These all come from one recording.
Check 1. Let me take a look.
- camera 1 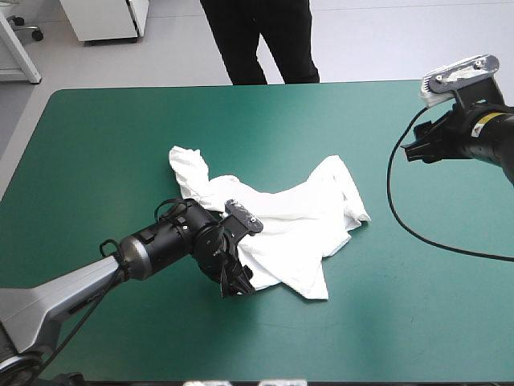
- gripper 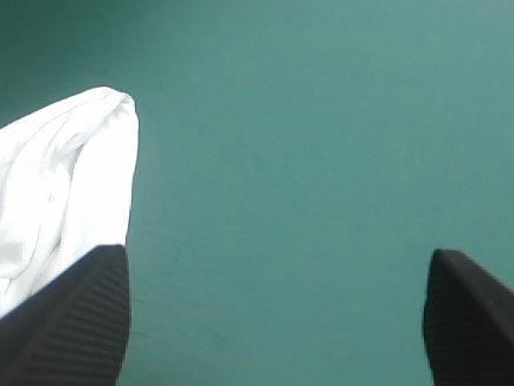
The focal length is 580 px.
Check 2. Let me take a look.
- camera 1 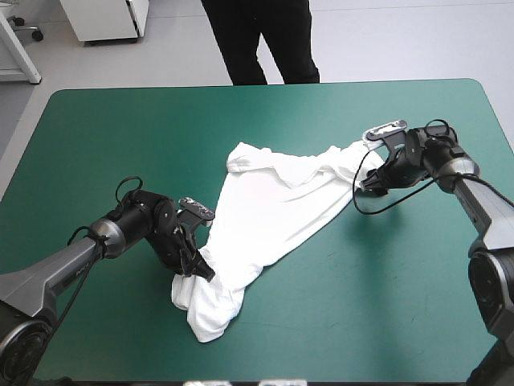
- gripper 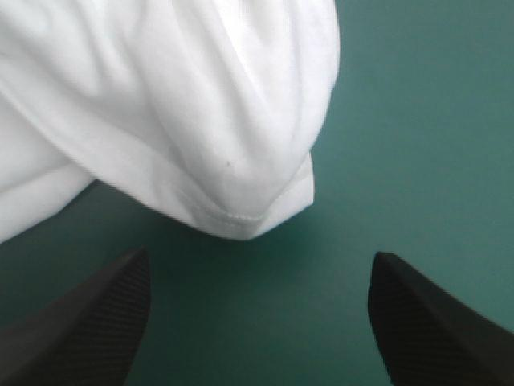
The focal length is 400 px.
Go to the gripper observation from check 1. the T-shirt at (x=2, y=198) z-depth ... 41cm
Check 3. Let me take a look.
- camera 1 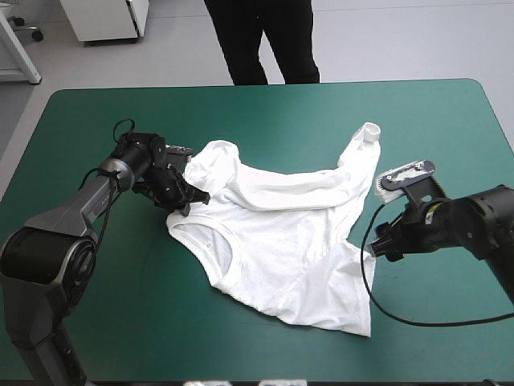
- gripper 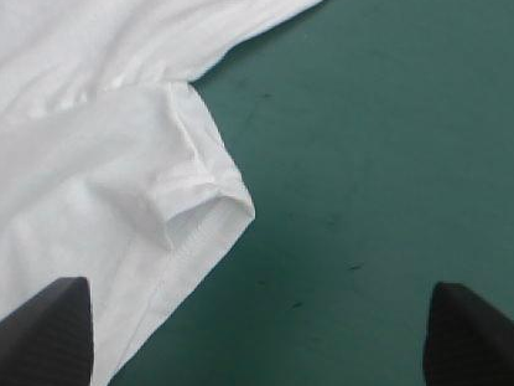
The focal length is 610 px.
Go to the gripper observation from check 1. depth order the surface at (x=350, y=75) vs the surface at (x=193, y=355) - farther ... the surface at (x=350, y=75)
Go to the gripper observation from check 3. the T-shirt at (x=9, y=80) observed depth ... 28cm
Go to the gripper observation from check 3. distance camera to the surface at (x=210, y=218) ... 28cm
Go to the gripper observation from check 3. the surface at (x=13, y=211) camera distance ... 27cm
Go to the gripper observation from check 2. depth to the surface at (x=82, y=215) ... 16cm
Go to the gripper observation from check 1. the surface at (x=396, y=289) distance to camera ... 46cm
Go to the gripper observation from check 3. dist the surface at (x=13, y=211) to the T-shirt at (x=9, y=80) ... 6cm
